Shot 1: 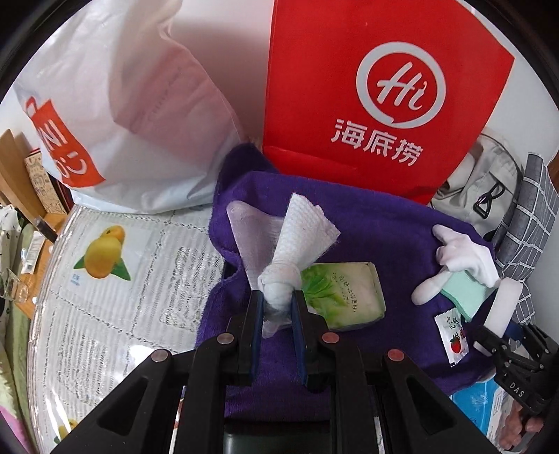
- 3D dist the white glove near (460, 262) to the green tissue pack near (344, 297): 14cm
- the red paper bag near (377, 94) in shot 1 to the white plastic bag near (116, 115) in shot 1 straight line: 19cm
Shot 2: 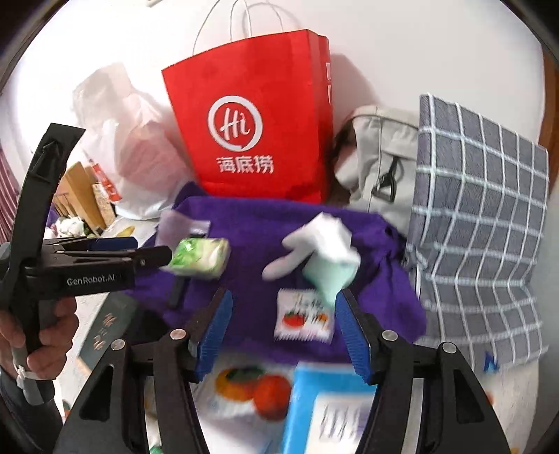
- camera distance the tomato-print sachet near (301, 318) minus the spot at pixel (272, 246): -9cm
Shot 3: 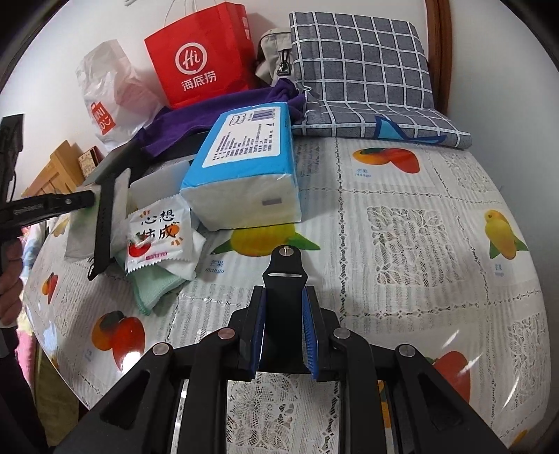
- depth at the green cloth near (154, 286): 15cm
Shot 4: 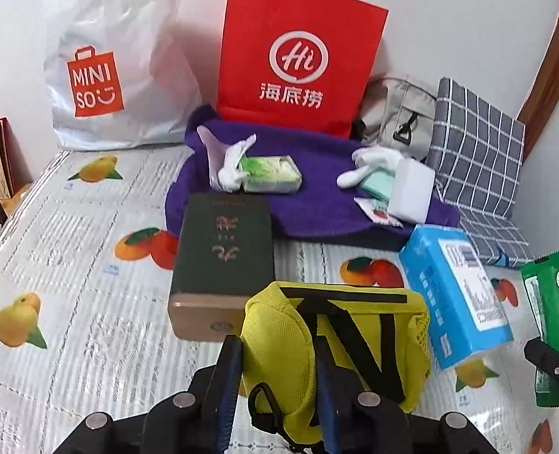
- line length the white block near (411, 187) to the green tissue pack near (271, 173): 18cm
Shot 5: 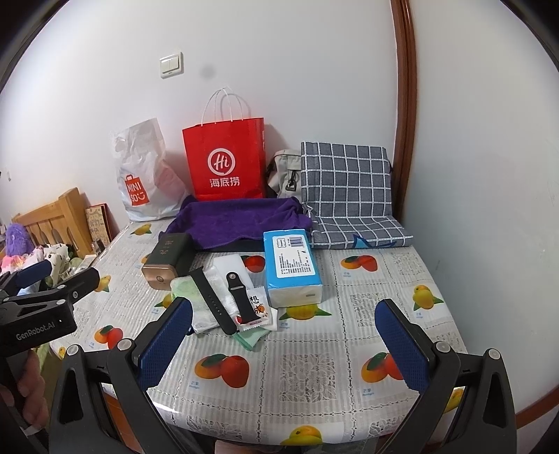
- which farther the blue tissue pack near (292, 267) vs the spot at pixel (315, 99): The spot at pixel (315, 99)
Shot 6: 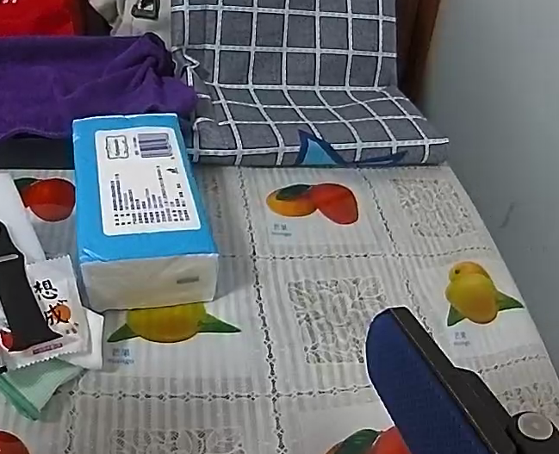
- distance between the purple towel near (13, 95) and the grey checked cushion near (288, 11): 32cm
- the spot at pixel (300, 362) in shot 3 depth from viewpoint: 9cm
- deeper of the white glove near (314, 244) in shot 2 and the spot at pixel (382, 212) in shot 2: The spot at pixel (382, 212) in shot 2
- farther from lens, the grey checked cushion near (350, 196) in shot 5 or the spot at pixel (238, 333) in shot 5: The grey checked cushion near (350, 196) in shot 5
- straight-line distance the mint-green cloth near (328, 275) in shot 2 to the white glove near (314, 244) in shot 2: 4cm
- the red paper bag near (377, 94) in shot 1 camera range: 13cm
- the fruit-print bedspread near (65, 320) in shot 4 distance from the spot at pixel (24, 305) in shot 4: 6cm
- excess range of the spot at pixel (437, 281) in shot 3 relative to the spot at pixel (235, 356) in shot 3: 6cm
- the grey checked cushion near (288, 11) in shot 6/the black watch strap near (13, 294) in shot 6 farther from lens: The grey checked cushion
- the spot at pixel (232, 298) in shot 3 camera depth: 15cm
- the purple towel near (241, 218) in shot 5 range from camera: 61cm
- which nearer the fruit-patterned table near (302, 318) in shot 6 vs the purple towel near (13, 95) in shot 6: The fruit-patterned table
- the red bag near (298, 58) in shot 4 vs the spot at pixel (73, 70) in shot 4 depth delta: 10cm
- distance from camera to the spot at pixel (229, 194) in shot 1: 19cm
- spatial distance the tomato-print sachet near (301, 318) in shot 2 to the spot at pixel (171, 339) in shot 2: 16cm
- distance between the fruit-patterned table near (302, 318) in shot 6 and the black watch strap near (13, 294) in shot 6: 20cm
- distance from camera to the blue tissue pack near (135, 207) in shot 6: 35cm
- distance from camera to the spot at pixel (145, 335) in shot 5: 7cm
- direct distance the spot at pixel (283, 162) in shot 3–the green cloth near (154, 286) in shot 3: 14cm
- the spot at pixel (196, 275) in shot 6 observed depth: 35cm
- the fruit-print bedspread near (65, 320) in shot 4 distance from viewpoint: 21cm
